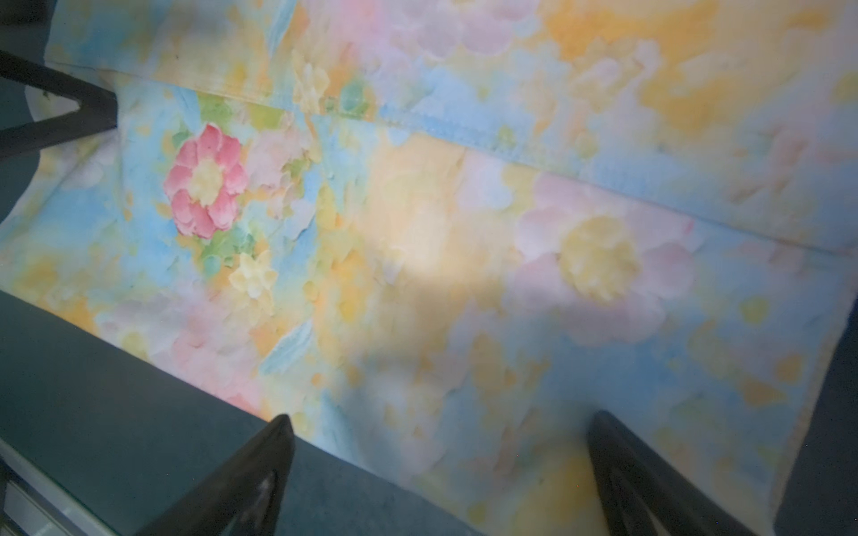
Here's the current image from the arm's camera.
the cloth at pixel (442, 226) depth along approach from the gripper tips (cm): 4.0
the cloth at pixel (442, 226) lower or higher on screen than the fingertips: higher
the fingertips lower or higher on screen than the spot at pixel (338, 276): lower
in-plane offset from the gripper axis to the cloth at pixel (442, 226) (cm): right 0.3, up 5.1
